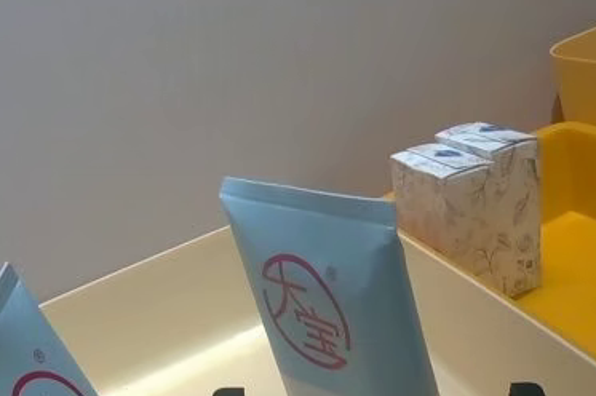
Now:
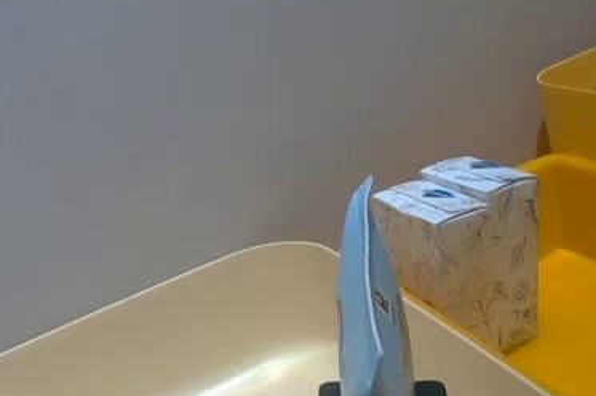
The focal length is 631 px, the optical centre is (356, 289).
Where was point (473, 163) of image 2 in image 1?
[482, 127]
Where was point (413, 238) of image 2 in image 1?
[424, 193]
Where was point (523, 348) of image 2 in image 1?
[527, 296]
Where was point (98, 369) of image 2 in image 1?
[150, 309]
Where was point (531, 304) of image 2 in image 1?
[534, 256]
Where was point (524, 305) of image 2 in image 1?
[527, 257]
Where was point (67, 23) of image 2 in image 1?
[126, 4]
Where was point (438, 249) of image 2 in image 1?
[445, 201]
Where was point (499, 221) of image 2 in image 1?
[502, 177]
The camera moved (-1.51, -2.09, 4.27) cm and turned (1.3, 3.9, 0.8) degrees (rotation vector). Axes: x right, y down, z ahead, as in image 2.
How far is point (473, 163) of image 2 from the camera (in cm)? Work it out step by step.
Same point in image 1: (482, 127)
Lens distortion: small
Corrected for the turn = (482, 127) rotated by (-1.3, -3.9, -0.8) degrees = (435, 142)
Parallax in x = 435 - 473 = -38 px
Pixels from centre = 435 - 356 = 79 px
Depth = (focal length * move right - pixels from centre * move ahead) / parallax = (631 * (-1.51) - 79 * 4.27) / (-38) = (-952.81 - 337.33) / (-38) = -1290.14 / (-38) = 34.0 cm
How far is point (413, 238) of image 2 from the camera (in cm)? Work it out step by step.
Same point in image 1: (424, 193)
Lens distortion: small
Corrected for the turn = (424, 193) rotated by (-1.3, -3.9, -0.8) degrees = (379, 207)
Parallax in x = 379 - 413 = -34 px
Pixels from centre = 379 - 356 = 23 px
Depth = (focal length * move right - pixels from centre * move ahead) / parallax = (631 * (-1.51) - 23 * 4.27) / (-34) = (-952.81 - 98.21) / (-34) = -1051.02 / (-34) = 30.9 cm
